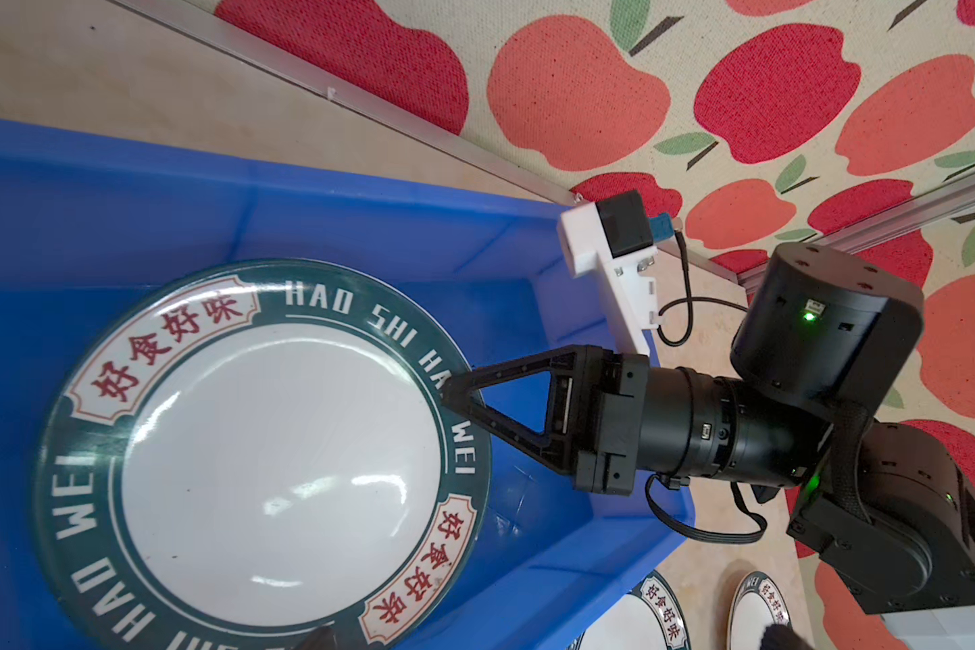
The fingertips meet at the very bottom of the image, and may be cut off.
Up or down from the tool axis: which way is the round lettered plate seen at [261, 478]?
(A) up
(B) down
(B)
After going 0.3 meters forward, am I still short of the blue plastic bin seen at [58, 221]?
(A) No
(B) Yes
(A)
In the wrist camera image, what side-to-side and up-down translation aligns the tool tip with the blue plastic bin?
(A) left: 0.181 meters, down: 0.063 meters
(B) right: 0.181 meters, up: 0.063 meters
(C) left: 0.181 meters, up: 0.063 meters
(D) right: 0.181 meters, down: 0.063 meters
(C)
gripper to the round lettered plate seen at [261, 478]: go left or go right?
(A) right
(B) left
(B)
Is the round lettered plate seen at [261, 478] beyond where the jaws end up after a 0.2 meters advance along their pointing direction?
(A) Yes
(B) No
(B)
